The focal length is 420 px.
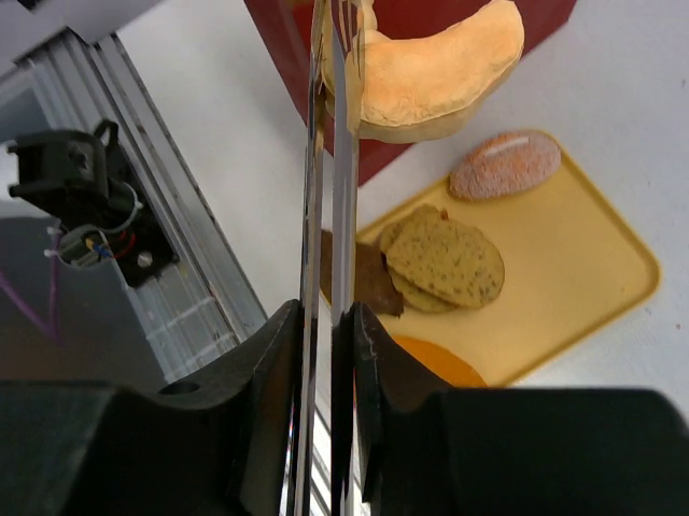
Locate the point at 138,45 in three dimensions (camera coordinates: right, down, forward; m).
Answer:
(-0.296, -0.313, 0.597)

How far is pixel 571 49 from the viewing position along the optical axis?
19.20 inches

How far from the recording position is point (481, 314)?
44.3 cm

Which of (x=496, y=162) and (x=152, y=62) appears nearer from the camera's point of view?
(x=496, y=162)

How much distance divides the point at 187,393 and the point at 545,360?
0.423m

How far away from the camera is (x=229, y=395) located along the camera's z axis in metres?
0.068

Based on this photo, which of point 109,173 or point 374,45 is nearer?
point 374,45

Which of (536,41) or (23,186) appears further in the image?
(536,41)

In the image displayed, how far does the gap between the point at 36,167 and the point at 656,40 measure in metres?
0.675

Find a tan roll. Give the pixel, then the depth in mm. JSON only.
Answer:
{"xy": [431, 75], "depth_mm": 161}

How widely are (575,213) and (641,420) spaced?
47.6 centimetres

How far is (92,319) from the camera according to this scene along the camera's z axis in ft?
1.697

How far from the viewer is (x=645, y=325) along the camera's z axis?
417 mm

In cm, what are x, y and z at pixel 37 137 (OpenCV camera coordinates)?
(-30.2, -12.5, 40.8)

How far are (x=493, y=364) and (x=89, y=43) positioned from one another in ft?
2.378

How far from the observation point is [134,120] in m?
0.588

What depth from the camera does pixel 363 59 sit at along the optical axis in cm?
15.6

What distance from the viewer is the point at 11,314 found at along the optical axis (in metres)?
0.537
